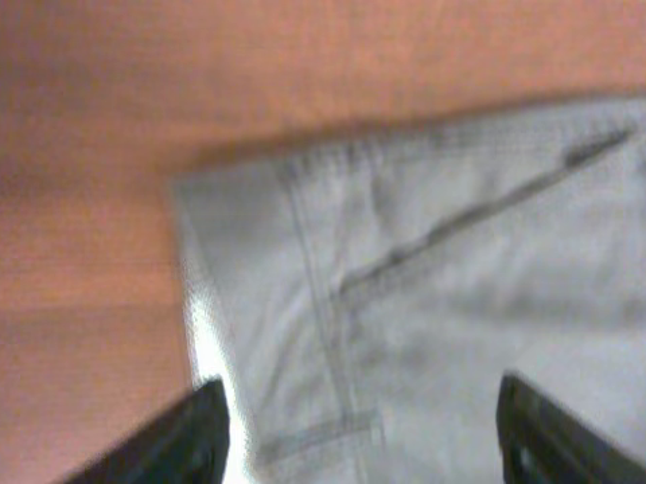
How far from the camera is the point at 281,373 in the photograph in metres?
0.181

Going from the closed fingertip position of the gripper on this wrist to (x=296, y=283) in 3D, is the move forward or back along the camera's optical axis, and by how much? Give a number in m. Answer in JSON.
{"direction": "forward", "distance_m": 0.087}

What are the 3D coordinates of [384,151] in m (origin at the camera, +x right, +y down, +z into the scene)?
(0.026, -0.039, 0.184)

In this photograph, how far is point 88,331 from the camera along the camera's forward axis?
0.581ft

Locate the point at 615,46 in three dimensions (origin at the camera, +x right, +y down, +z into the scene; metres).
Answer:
(0.137, -0.092, 0.191)

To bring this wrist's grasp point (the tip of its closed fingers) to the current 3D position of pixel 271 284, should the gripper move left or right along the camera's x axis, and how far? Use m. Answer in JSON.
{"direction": "left", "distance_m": 0.029}

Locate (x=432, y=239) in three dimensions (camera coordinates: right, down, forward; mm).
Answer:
(47, -1, 185)

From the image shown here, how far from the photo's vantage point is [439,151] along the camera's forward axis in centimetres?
18.6

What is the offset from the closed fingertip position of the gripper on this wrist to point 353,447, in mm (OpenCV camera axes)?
(4, 52, 88)

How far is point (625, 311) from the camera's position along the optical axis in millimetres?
190

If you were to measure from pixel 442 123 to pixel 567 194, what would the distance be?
67mm

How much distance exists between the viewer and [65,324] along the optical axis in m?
0.177

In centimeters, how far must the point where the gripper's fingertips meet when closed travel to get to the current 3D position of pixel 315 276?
9.1

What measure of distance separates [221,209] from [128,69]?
0.065m

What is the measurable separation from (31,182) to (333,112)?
119mm

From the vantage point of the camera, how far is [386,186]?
0.184 meters

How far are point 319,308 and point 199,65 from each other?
0.110 m

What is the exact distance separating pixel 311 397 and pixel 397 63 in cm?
14.5

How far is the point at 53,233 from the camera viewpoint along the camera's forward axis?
6.97 inches

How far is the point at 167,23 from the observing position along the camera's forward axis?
18.0cm

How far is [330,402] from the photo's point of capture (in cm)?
18.2
